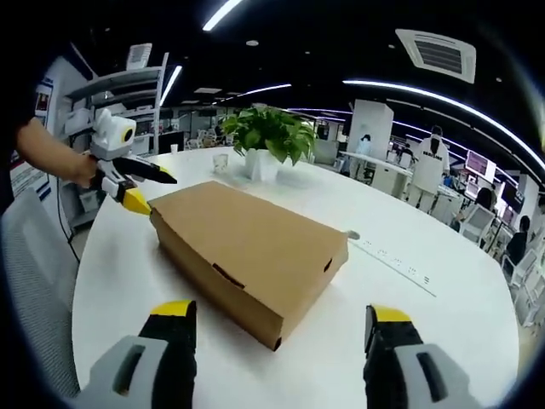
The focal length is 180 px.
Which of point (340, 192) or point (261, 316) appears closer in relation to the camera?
point (261, 316)

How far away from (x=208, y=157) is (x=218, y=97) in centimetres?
604.5

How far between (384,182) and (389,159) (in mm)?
2602

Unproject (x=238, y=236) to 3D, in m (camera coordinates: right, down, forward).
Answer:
(-0.048, 0.018, 0.201)

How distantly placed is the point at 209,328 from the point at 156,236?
24.2cm

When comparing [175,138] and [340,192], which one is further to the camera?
[175,138]

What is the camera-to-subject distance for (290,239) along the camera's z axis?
208 mm

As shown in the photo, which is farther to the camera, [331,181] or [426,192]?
[426,192]

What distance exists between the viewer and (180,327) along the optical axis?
0.228 feet

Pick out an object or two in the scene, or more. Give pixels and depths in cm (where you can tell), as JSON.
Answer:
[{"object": "small cup", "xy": [221, 163], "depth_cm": 73.7}, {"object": "grey chair", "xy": [34, 281]}]

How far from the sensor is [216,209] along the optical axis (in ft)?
0.832

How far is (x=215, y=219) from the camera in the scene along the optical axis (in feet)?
0.749

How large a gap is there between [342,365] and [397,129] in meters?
7.194

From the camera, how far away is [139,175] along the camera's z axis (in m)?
0.252

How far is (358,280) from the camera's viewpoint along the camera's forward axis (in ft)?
0.909

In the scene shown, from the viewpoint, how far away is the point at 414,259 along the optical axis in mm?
340

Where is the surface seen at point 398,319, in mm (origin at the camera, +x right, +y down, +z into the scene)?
(64, 54, 70)

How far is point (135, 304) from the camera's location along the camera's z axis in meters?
0.171
